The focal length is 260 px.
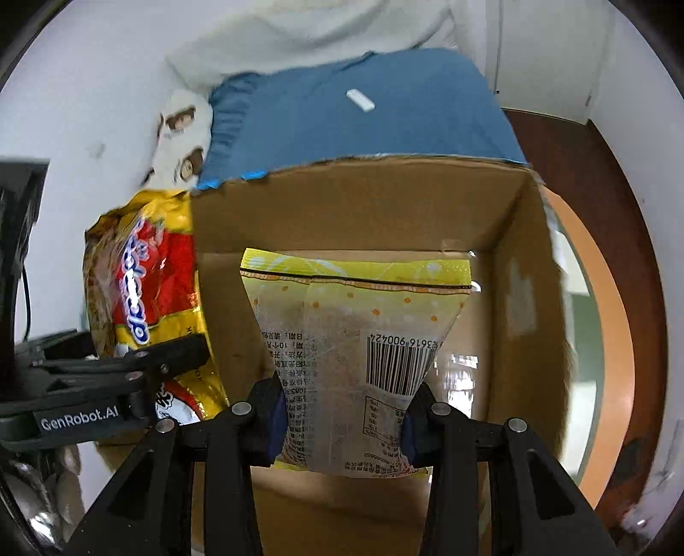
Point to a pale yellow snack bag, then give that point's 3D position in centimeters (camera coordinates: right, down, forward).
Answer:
(355, 333), at (0.4, 1.4, 8.0)

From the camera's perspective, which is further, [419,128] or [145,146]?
[145,146]

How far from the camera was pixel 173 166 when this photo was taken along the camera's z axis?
2.874 feet

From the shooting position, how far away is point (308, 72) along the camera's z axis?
94.4cm

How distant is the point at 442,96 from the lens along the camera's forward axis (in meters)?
0.717

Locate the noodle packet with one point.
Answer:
(145, 290)

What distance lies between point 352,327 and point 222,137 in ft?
3.934

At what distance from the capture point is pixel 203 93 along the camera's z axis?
1.059 metres

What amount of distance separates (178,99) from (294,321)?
1473mm

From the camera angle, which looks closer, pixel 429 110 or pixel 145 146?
pixel 429 110

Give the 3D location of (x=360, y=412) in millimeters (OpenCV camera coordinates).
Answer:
(7, 43, 84)

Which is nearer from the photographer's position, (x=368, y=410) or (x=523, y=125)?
(x=368, y=410)

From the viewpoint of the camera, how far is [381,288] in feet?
0.257

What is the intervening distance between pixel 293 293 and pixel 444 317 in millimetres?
47

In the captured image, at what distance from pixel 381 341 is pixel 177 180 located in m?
1.152

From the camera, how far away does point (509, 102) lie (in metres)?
1.061

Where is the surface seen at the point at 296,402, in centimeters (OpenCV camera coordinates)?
(-1.6, 4.1, 8.7)

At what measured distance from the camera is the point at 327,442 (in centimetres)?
9.0

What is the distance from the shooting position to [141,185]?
86.8 cm
